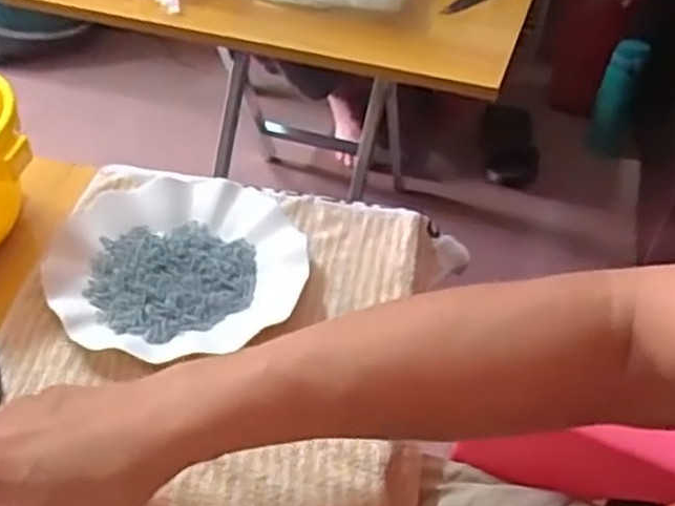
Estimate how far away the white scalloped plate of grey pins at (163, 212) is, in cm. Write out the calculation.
Edges: (40, 268), (309, 268)
Physical size ~ 19.7 cm
Size in the image = 309 - 40 = 269 px
Focal length ~ 790 px
Distance from the camera = focal length * physical size / size in the image = 790 * 19.7 / 269 = 57.9 cm
